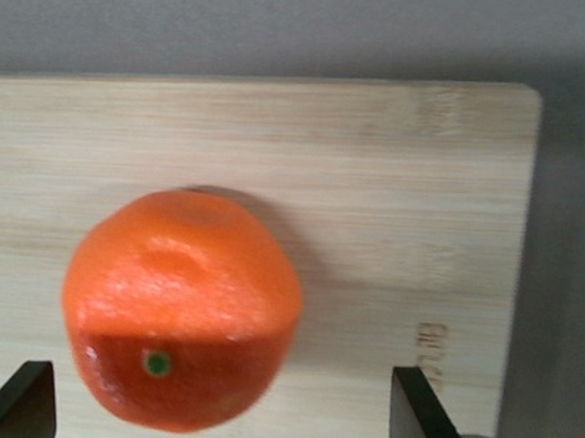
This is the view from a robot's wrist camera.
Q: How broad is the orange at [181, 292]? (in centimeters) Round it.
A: 7 cm
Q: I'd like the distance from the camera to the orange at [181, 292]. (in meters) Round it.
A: 0.16 m
